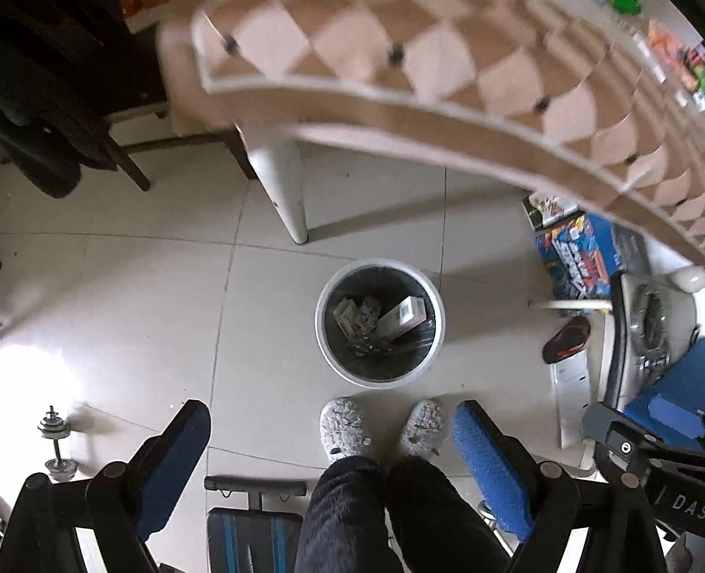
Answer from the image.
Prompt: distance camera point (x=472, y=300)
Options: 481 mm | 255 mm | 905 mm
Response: 905 mm

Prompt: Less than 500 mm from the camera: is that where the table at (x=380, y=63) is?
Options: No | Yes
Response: Yes

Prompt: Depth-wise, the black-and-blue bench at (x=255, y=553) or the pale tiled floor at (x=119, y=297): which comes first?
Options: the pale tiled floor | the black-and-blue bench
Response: the black-and-blue bench

